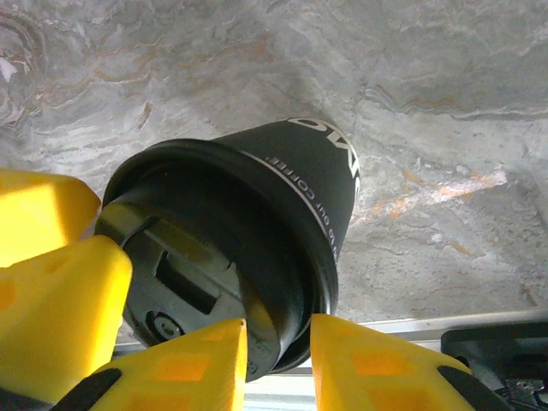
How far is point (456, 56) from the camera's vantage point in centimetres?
14.8

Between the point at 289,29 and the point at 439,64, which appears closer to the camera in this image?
the point at 439,64

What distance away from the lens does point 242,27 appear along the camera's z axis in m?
0.183

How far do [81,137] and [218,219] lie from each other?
24.7cm

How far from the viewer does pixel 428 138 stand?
167 millimetres

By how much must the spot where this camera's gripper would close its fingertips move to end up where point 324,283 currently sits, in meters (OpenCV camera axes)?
(0.013, -0.013, 0.001)

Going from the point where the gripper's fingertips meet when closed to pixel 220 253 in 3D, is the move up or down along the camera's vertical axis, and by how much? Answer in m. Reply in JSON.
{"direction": "up", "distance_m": 0.024}

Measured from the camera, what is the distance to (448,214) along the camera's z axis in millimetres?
178

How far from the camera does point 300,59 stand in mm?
177

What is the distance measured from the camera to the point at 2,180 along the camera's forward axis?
0.367 ft

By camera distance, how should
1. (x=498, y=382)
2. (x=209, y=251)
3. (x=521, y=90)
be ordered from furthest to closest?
(x=498, y=382)
(x=521, y=90)
(x=209, y=251)

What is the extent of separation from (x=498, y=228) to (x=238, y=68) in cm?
16.6

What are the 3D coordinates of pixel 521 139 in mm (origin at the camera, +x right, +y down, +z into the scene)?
(112, -30, 151)

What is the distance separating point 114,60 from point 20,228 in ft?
0.532

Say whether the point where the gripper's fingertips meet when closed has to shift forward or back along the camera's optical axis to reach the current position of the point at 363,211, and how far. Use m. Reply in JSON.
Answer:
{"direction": "forward", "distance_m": 0.106}

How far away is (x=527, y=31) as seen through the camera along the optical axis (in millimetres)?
135

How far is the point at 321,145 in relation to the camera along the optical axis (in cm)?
14.1

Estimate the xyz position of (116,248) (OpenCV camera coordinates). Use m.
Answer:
(-0.044, 0.012, 0.092)

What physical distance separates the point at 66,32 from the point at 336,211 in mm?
243

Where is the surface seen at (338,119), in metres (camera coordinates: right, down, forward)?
(0.035, -0.047, 0.182)

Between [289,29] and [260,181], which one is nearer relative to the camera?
[260,181]

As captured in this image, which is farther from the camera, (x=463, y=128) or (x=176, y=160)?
(x=463, y=128)

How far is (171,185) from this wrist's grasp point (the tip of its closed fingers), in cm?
5.1

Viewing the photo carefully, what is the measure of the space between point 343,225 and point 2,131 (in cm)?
36.0

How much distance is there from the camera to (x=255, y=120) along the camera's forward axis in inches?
7.99

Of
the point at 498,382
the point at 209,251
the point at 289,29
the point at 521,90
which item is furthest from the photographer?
the point at 498,382

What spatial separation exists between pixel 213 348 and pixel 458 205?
0.501ft
